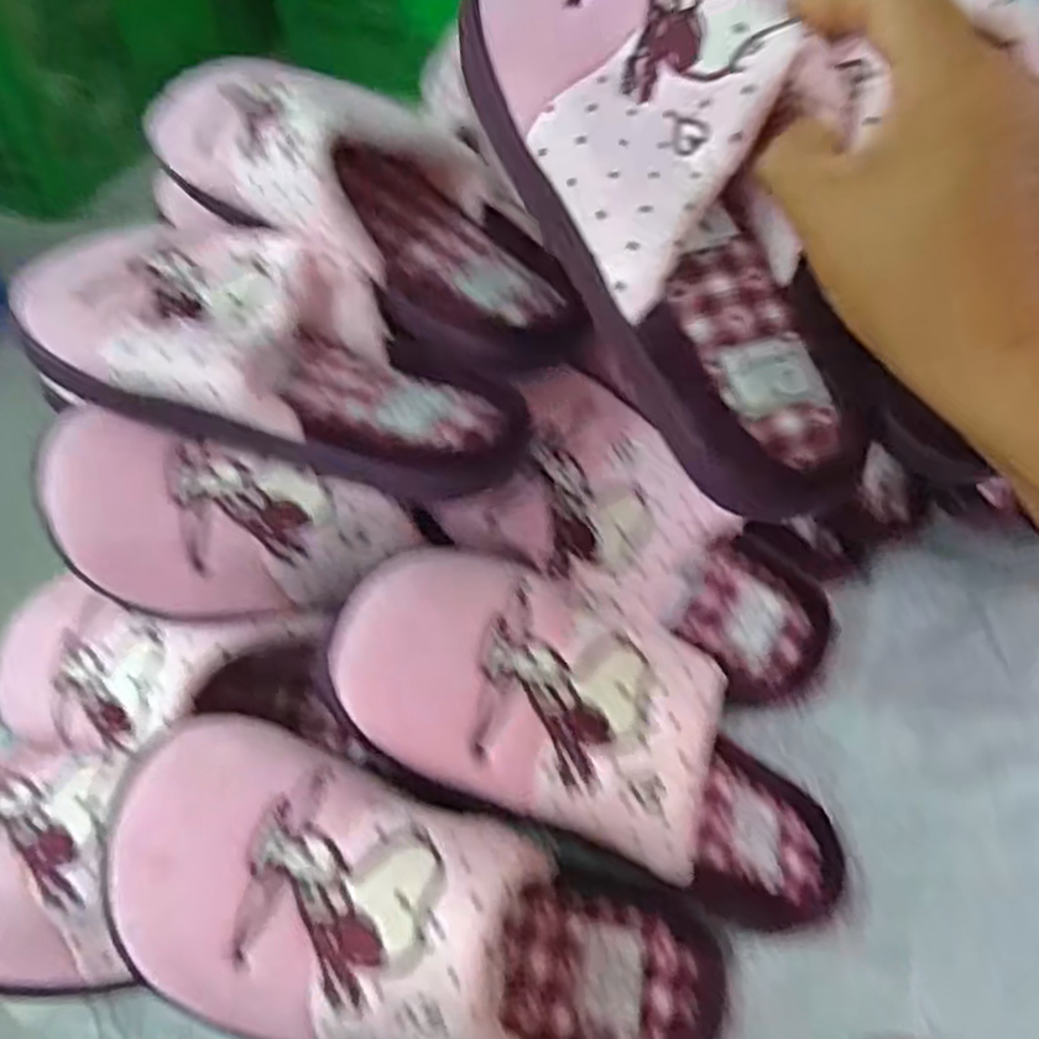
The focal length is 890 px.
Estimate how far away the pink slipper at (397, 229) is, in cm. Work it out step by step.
Opposite edges: (173, 80), (585, 332)
Physical span parallel to the image plane ≈ 22.3 cm
Apparent span = √((585 - 173)² + (332 - 80)²) = 483 px
Depth = focal length × physical span / apparent span = 890 × 22.3 / 483 = 41.1 cm
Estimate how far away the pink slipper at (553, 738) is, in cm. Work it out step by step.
Opposite edges: (334, 627), (844, 865)
Physical span parallel to the image plane ≈ 22.5 cm
Apparent span = √((844 - 334)² + (865 - 627)²) = 563 px
Depth = focal length × physical span / apparent span = 890 × 22.5 / 563 = 35.6 cm
